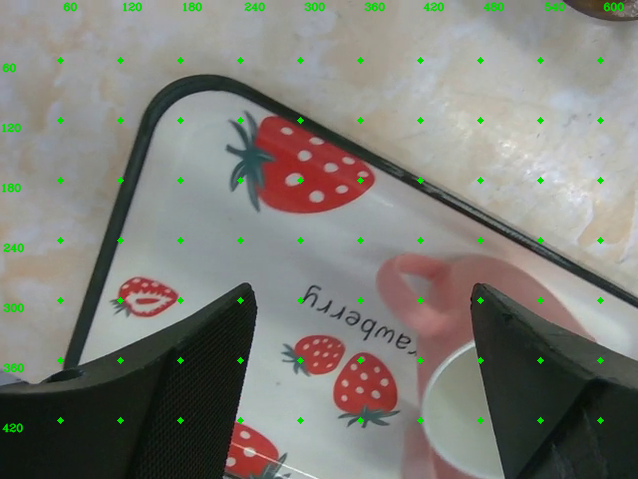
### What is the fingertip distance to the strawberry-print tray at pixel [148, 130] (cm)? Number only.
17.2

